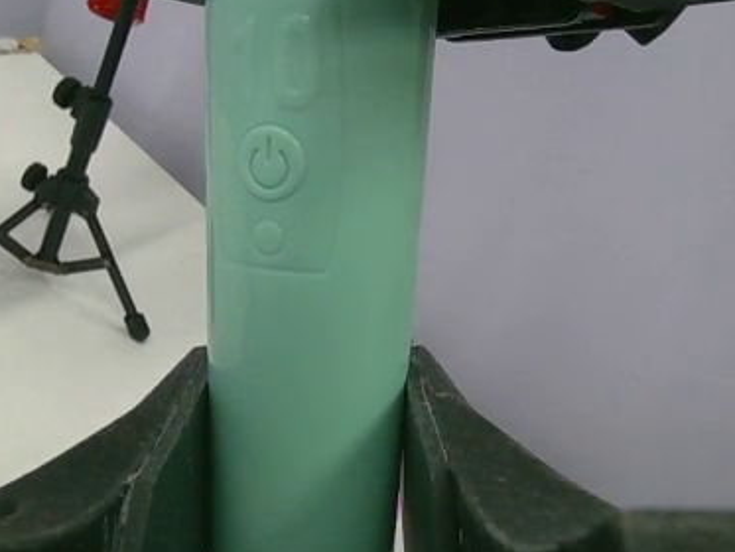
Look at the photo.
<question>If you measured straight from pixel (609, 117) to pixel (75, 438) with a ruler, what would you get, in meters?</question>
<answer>Roughly 0.439 meters.</answer>
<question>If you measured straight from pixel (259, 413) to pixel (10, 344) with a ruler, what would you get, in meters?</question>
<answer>Roughly 0.472 meters.</answer>
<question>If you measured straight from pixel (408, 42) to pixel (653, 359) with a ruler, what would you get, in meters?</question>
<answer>Roughly 0.568 meters.</answer>
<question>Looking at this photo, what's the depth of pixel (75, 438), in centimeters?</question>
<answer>49.6 centimeters.</answer>
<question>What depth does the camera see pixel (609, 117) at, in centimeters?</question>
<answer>It's roughly 57.4 centimeters from the lens.</answer>
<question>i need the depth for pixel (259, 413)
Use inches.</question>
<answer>I'd say 4.5 inches.</answer>
